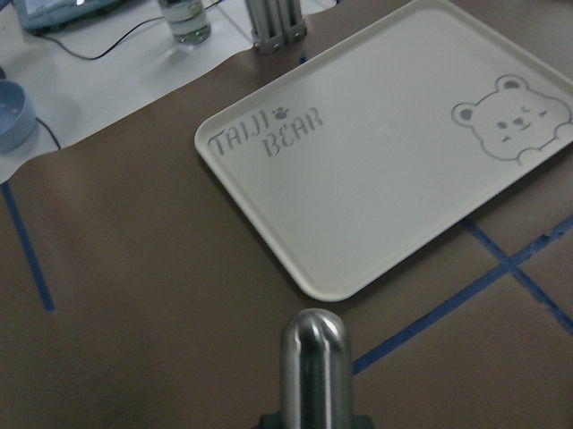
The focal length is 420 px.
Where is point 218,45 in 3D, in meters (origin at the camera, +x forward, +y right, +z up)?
(0.723, -0.120, 0.299)

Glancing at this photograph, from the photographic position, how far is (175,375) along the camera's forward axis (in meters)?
0.377

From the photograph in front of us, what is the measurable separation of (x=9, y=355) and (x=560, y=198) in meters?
0.564

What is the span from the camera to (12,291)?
43.8 centimetres

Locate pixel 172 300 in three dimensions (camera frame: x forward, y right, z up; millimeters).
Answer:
(411, -113, -83)

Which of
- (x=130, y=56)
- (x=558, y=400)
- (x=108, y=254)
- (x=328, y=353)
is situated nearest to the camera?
(x=328, y=353)

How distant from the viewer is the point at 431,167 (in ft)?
1.456

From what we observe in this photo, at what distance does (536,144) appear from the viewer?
0.441m

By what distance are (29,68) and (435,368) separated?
2.682ft

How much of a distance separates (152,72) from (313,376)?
2.273ft

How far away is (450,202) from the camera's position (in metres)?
0.422

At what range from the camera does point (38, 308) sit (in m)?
0.425

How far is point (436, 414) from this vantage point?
33.9 centimetres

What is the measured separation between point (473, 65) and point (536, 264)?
0.255m

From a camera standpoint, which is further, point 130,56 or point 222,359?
point 130,56

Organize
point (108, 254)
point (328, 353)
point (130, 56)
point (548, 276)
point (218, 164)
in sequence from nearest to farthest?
point (328, 353)
point (548, 276)
point (108, 254)
point (218, 164)
point (130, 56)

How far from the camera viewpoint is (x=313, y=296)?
39.4 cm

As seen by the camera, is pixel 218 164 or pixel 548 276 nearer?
pixel 548 276

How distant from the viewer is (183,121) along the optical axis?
1.707 ft

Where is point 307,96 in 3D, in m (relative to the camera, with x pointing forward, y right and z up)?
(0.510, 0.025, 0.147)

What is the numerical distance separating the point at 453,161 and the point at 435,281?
138 millimetres

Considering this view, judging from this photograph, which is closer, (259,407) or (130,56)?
(259,407)

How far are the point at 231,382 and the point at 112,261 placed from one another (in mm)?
183
